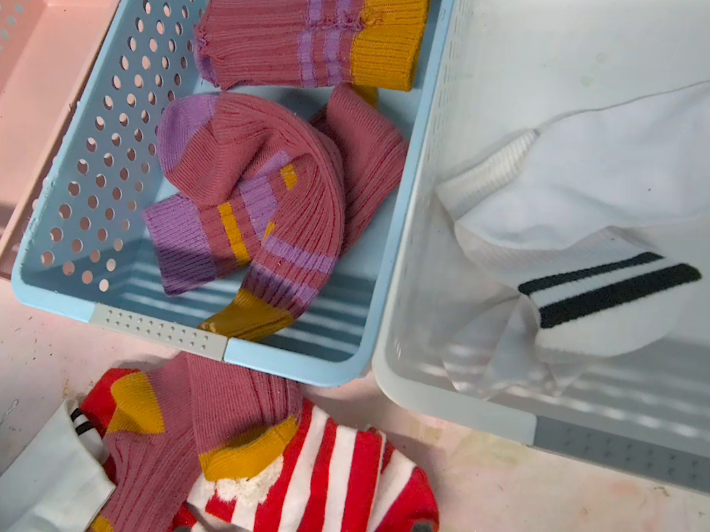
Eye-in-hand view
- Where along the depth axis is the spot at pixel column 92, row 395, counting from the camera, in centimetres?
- Looks like 26 cm.
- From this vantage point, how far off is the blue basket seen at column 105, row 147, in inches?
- Close to 10 in.
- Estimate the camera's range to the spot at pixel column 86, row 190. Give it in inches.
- 10 in.
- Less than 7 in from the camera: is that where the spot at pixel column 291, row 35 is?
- No
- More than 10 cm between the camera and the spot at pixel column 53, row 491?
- Yes
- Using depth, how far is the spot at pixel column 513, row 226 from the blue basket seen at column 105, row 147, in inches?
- It's about 10 in.
